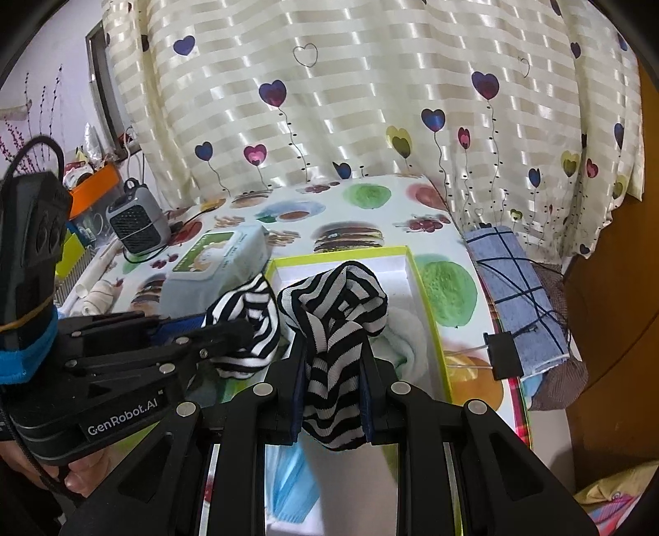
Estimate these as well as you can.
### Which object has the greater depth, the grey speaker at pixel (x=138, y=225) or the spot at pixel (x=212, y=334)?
grey speaker at pixel (x=138, y=225)

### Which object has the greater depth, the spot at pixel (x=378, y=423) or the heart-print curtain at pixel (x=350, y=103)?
heart-print curtain at pixel (x=350, y=103)

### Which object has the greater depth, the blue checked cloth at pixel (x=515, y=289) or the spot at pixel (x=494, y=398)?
blue checked cloth at pixel (x=515, y=289)

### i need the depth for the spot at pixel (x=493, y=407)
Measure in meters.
0.152

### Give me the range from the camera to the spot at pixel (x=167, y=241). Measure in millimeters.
427

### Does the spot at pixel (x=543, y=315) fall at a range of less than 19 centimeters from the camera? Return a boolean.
False

